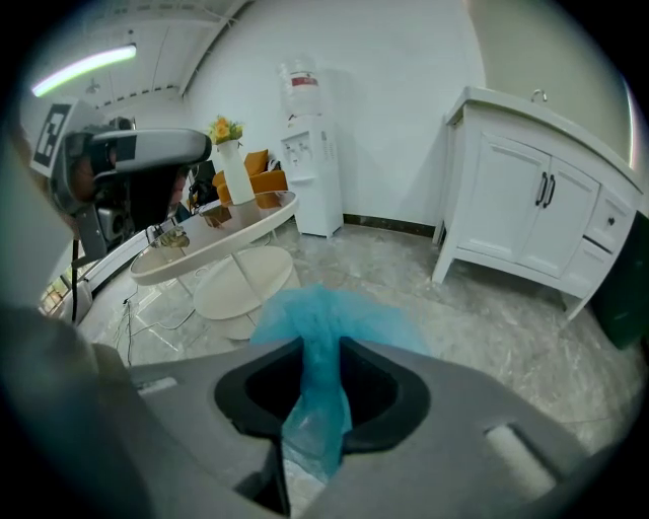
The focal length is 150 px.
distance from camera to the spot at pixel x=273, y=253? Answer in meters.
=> 0.70 metres.
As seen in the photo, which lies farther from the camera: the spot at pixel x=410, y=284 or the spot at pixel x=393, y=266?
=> The spot at pixel x=393, y=266.
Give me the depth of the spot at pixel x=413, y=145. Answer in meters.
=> 0.74 metres.
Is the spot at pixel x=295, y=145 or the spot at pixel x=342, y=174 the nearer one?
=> The spot at pixel x=295, y=145.
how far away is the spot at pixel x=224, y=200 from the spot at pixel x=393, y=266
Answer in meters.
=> 1.32 metres.
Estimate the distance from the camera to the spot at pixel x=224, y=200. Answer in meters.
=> 1.06 metres.
